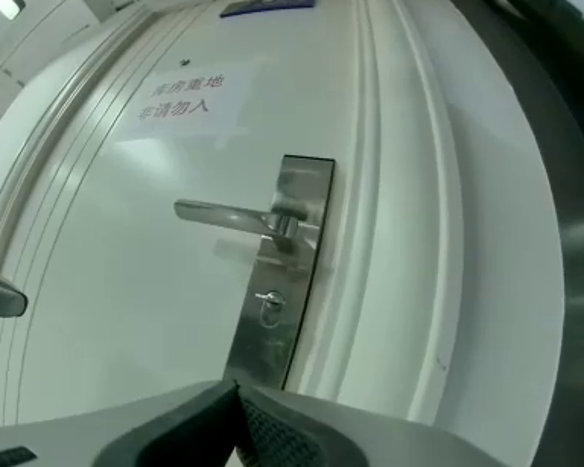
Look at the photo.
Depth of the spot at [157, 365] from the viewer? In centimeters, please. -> Approx. 22 centimetres
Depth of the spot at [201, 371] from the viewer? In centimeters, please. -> Approx. 22 centimetres
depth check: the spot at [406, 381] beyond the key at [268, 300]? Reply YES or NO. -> NO
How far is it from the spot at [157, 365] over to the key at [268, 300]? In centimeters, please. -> Approx. 17 centimetres
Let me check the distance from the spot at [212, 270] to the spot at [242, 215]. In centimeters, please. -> Approx. 10 centimetres
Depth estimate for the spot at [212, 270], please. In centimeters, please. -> Approx. 27 centimetres
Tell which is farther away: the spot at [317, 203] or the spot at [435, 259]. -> The spot at [317, 203]
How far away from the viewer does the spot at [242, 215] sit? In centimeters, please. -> Approx. 22 centimetres
